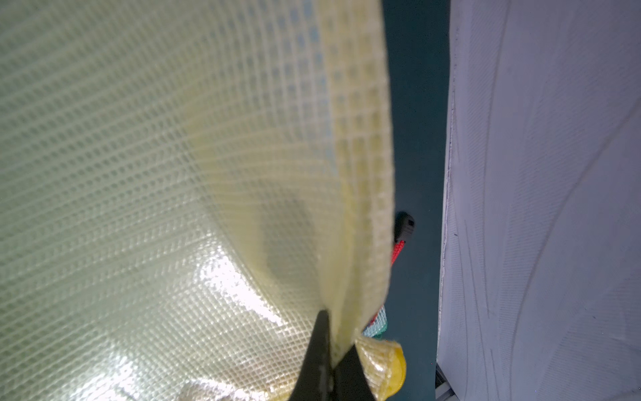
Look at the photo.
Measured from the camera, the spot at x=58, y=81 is 6.1 centimeters away.
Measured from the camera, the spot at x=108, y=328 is 8.6 centimeters away.
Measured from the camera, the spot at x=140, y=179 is 7.5 centimeters away.
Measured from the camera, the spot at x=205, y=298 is 9.5 centimeters away.
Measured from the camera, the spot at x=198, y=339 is 10.0 centimeters away.
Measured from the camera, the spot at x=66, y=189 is 6.9 centimeters away.
